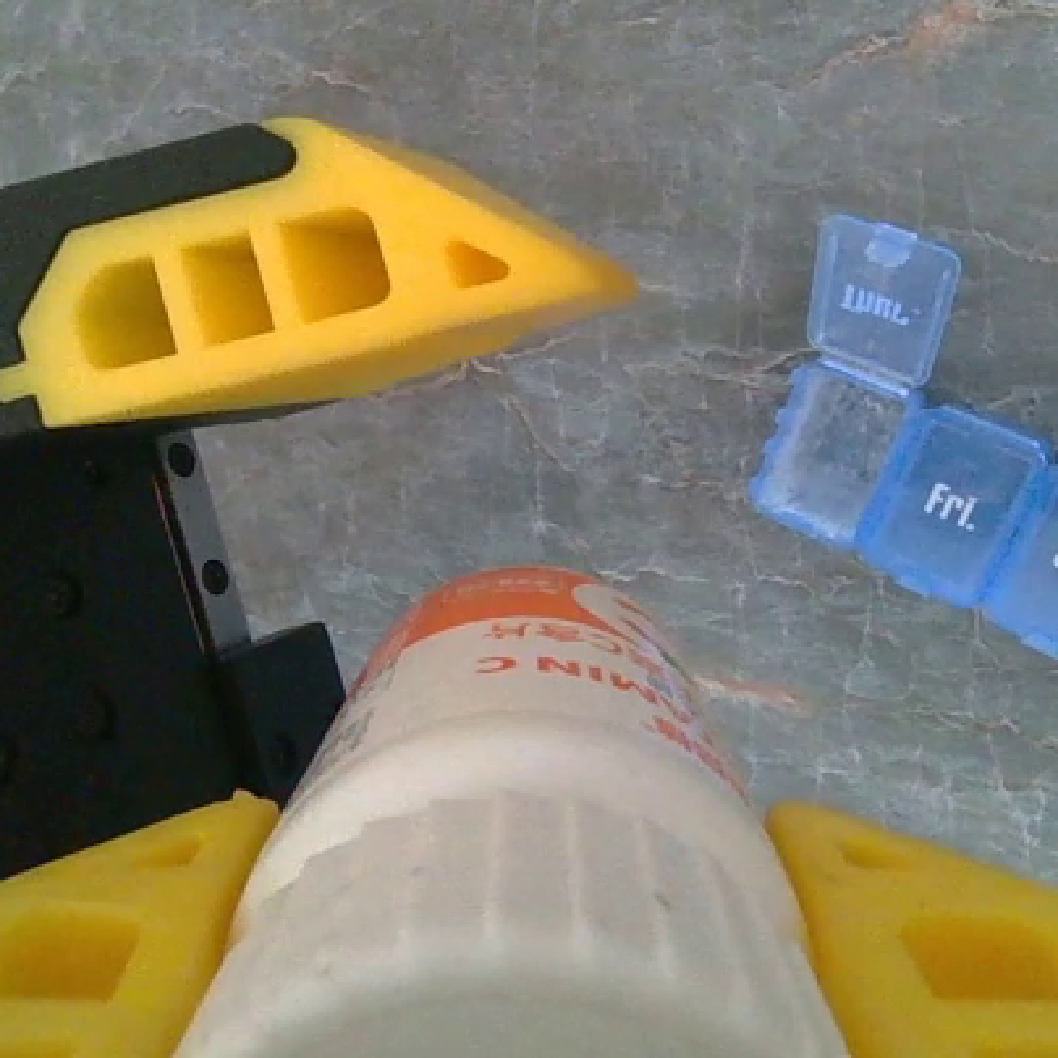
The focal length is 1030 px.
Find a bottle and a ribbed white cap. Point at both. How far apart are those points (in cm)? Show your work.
Bottle: pixel (517, 899), depth: about 5.9 cm
Ribbed white cap: pixel (509, 951), depth: about 5.5 cm
Gap in the image plane: about 0.1 cm
Depth gap = 5.9 - 5.5 = 0.4 cm
Total distance = sqrt(gap in the image plane^2 + depth gap^2) = sqrt(0.1^2 + 0.4^2) = 0.4 cm
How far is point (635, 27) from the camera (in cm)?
26.2
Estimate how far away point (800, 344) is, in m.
0.254
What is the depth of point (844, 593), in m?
0.259
